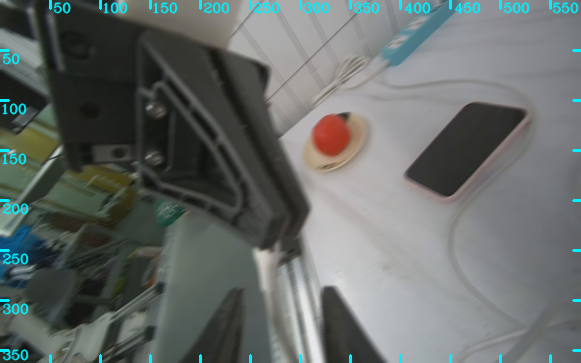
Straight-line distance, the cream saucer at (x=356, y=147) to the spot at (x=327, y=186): 9.5 centimeters.
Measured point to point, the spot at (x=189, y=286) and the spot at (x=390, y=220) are 53.9 centimeters apart.
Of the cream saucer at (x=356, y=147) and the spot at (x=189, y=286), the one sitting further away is the spot at (x=189, y=286).
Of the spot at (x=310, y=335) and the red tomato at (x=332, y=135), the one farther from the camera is the red tomato at (x=332, y=135).
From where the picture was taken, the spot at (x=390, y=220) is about 31.4 centimeters away.
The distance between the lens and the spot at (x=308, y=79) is 59.4 centimeters.
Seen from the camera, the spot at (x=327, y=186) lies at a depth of 42.5 centimeters.
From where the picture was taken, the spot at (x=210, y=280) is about 52.0 centimeters away.
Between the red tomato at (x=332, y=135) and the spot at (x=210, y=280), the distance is 44.4 centimeters.
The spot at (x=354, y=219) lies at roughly 35.2 centimeters from the camera.
